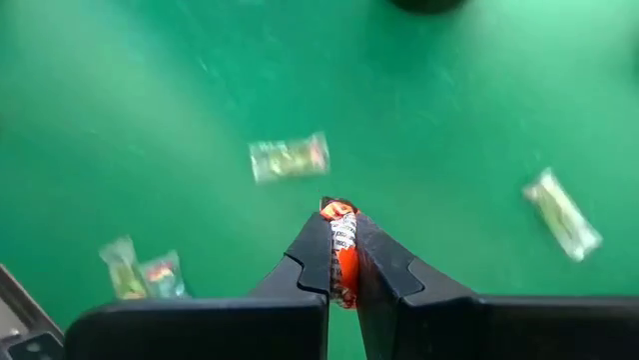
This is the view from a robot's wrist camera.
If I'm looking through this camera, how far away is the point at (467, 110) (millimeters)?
330 millimeters.
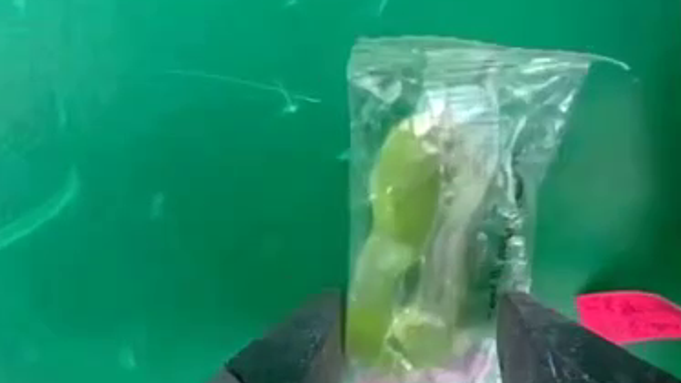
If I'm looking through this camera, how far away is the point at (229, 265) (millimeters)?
100 millimeters.
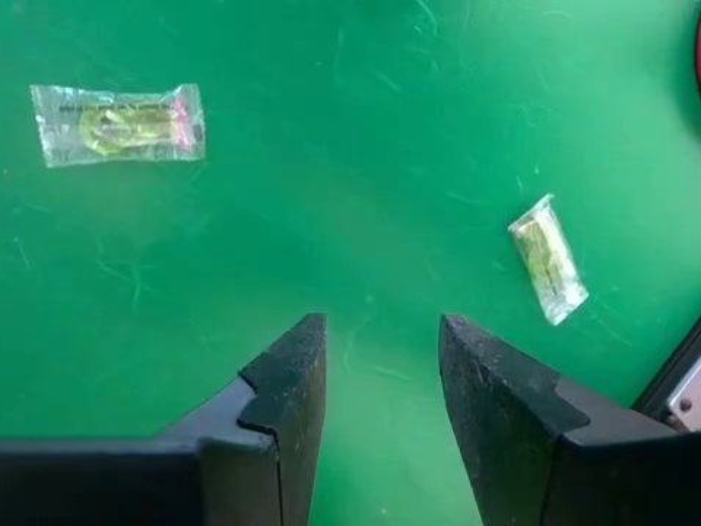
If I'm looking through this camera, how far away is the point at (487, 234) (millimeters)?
299 millimeters.
